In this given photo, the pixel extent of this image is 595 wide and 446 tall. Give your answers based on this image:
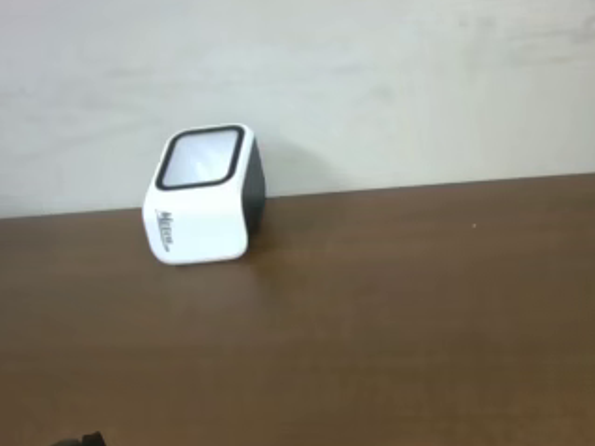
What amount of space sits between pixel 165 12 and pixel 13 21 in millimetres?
159

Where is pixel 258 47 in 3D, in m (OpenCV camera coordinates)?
(-0.034, -0.167, 0.602)

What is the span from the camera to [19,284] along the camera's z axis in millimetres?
597

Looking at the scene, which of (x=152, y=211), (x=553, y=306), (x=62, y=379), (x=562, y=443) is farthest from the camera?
(x=152, y=211)

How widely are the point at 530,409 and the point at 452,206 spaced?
0.276m

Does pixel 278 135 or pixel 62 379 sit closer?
pixel 62 379

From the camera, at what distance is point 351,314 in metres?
0.436

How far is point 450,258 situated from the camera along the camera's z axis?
477 mm

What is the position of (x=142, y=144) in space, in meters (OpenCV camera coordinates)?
(-0.160, -0.082, 0.681)

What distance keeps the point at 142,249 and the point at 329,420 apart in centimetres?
32.6

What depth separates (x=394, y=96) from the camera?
58.6 centimetres

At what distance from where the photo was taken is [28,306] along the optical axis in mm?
550

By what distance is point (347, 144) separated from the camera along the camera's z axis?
62.2 cm

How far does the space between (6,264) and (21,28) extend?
0.233m

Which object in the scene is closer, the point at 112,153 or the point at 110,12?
the point at 110,12

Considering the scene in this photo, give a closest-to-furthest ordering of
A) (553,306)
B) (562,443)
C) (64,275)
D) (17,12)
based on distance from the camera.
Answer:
(562,443), (553,306), (64,275), (17,12)

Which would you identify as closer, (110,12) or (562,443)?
(562,443)

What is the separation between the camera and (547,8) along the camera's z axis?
0.514 m

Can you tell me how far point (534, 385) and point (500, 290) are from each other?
0.103 meters

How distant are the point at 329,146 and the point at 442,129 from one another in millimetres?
117

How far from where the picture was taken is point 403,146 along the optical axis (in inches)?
23.90

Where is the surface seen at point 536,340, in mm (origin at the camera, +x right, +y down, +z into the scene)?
(152, 75, 364)

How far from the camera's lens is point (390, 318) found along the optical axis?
16.57 inches
